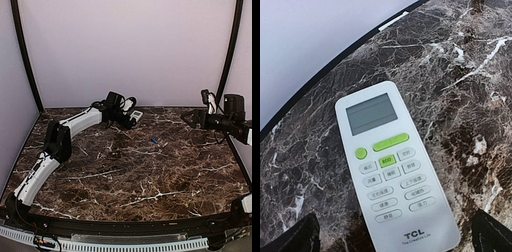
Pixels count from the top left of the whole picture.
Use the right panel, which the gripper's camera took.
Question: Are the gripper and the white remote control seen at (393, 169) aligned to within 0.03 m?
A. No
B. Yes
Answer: B. Yes

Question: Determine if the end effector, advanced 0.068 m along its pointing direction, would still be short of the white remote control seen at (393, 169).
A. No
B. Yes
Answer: A. No

